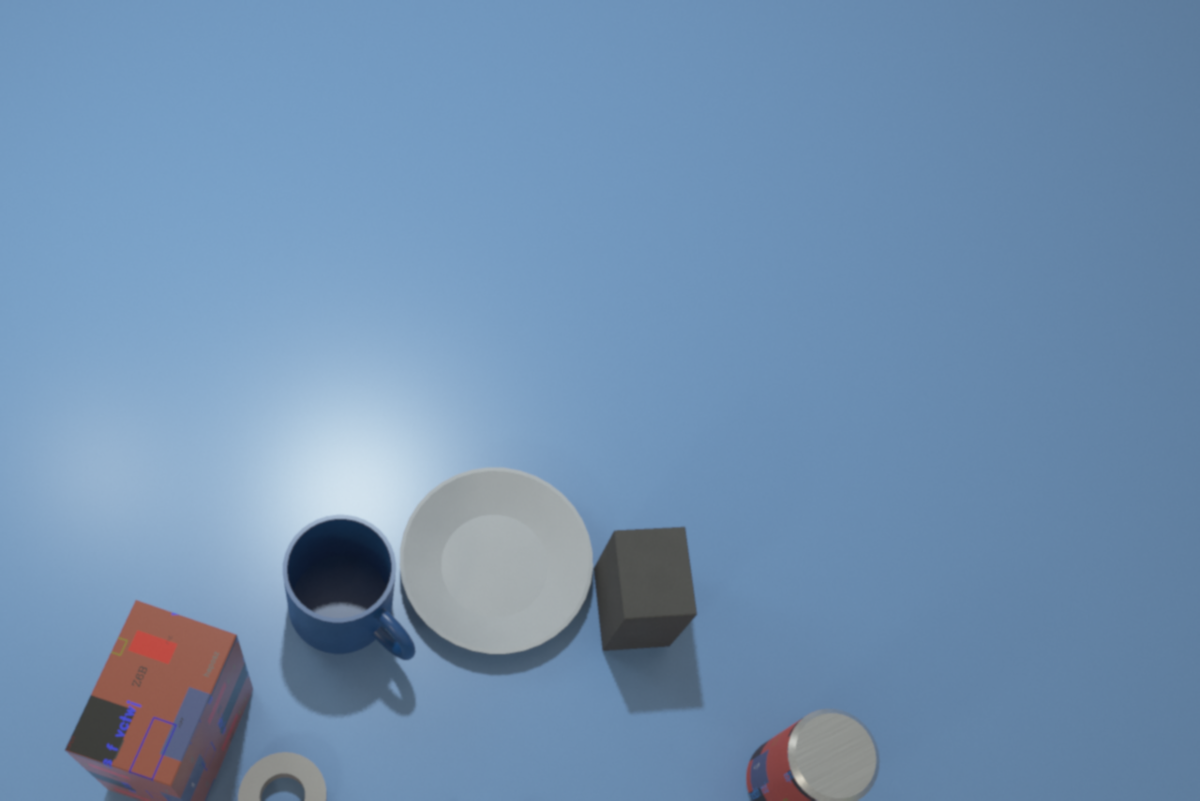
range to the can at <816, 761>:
95.4 cm
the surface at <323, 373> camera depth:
114.1 cm
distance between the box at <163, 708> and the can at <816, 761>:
43.4 cm
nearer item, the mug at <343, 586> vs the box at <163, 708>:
the box
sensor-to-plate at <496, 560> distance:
109.7 cm
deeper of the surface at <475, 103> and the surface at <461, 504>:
the surface at <475, 103>
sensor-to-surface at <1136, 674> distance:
115.1 cm
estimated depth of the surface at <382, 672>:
105.1 cm
